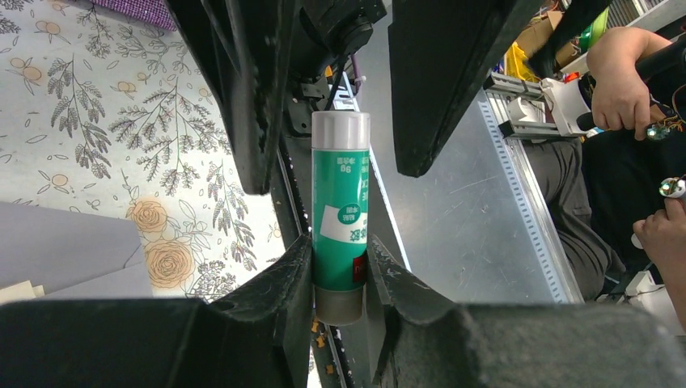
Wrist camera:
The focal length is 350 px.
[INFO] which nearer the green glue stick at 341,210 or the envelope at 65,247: The green glue stick.
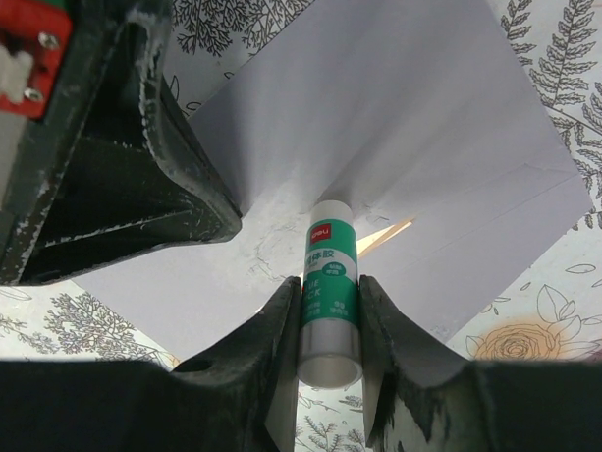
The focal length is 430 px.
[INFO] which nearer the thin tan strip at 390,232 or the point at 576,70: The point at 576,70.
